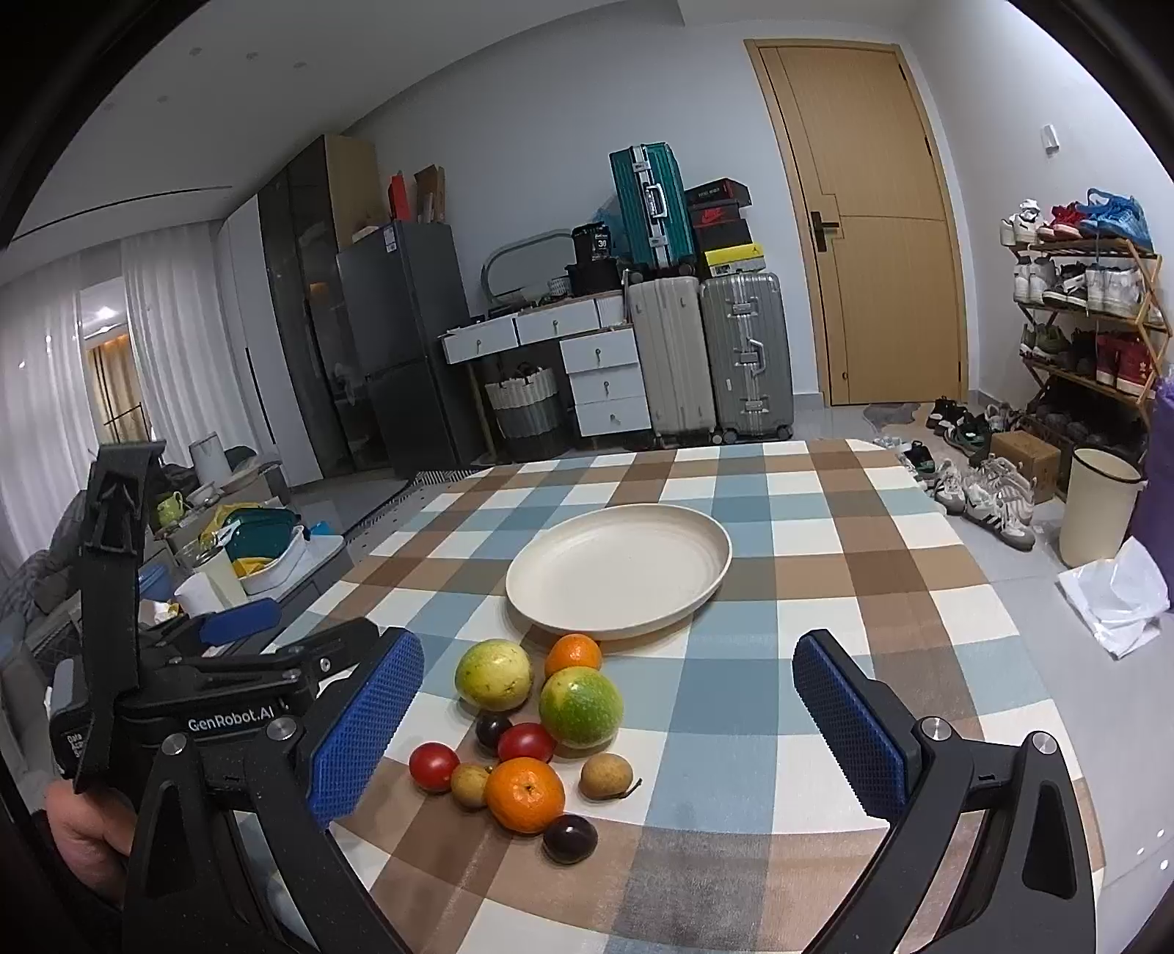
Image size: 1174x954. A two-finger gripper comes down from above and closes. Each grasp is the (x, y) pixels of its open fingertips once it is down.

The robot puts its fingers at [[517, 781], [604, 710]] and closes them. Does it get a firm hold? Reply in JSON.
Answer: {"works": false, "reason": "finger_hits_object"}

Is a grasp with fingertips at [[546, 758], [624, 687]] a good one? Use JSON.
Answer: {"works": true}

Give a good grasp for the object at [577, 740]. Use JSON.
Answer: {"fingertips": [[528, 739], [641, 701]]}

